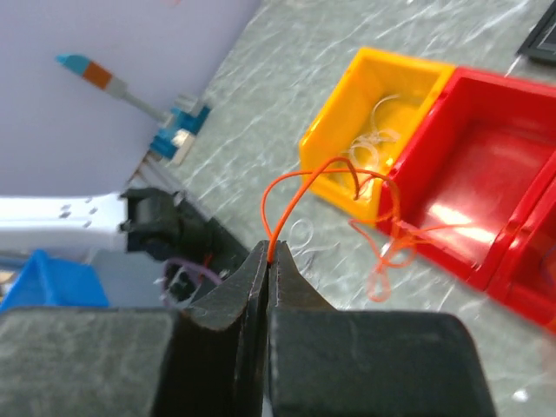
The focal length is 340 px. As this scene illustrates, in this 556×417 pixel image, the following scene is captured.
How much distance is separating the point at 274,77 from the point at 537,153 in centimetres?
41.4

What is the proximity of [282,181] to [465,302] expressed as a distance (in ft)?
0.944

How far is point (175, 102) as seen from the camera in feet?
2.200

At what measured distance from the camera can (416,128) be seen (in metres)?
0.339

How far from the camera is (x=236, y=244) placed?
521 millimetres

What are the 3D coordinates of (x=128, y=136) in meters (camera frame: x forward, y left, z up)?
(0.698, 0.322, 0.144)

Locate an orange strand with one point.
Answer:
[265, 213]

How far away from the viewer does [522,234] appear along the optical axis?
262mm

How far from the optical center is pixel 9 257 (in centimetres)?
62.9

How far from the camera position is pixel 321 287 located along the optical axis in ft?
1.402

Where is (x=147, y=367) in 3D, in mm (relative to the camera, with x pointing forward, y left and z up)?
(30, 12, -14)

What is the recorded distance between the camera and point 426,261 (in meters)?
0.370

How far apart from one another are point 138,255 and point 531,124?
63.3cm

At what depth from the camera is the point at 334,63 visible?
20.94 inches

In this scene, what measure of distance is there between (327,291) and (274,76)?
38.4 centimetres

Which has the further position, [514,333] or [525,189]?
[525,189]

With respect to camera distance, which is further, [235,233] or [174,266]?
[174,266]

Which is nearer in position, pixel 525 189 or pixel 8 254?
pixel 525 189
